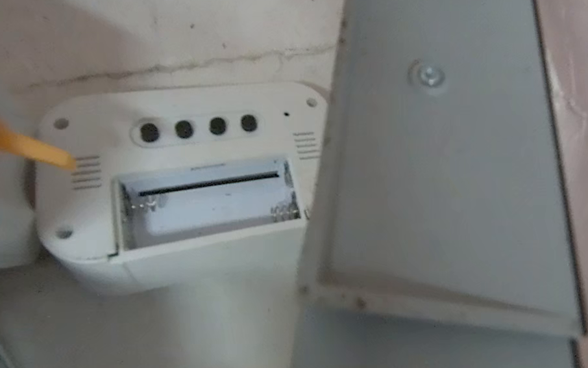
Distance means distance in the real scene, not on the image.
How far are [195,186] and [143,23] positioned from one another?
54mm

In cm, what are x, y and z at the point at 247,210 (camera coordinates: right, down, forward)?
(-1.3, 0.8, 15.1)

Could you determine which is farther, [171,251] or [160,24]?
[160,24]

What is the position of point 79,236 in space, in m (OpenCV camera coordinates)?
(-0.055, 0.014, 0.136)

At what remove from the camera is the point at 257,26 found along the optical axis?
0.174 m

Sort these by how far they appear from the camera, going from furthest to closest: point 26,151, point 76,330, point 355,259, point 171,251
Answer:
1. point 76,330
2. point 171,251
3. point 26,151
4. point 355,259

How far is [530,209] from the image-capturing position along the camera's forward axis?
6.6cm

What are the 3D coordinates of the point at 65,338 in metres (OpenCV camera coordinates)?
(-0.070, 0.046, 0.158)

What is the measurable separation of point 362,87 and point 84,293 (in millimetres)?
126

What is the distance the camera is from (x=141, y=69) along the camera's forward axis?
0.565 feet

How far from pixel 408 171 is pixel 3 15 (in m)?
0.138

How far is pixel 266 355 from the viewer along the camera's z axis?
0.161 m

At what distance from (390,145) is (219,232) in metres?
0.084

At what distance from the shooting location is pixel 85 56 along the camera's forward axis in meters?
0.167

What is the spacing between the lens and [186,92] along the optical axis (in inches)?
6.37

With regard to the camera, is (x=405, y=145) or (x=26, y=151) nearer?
(x=405, y=145)

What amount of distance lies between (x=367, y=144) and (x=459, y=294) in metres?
0.028

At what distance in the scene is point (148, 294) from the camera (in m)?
0.166

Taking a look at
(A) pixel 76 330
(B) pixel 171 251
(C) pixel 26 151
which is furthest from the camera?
(A) pixel 76 330

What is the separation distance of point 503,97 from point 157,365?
0.450ft

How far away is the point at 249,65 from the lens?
0.586 ft

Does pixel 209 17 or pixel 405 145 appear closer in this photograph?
pixel 405 145

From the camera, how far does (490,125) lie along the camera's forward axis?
7.5 cm
